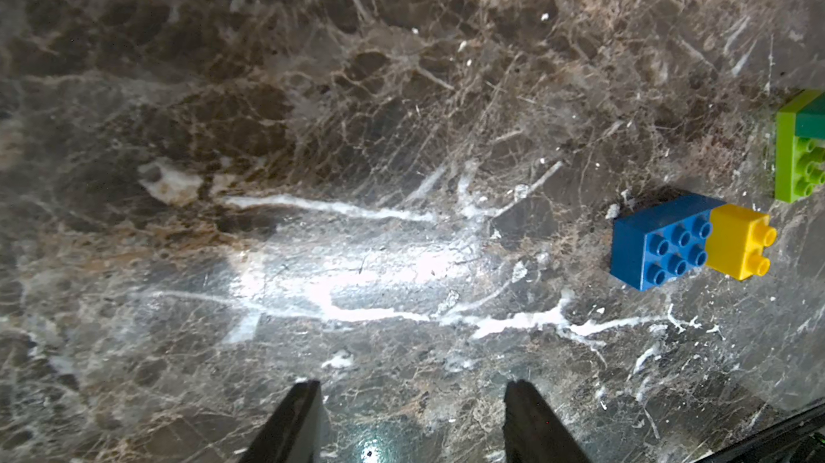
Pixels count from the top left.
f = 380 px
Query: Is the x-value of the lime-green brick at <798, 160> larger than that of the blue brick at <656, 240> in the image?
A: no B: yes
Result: B: yes
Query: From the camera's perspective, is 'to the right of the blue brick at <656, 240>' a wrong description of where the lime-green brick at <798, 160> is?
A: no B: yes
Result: A: no
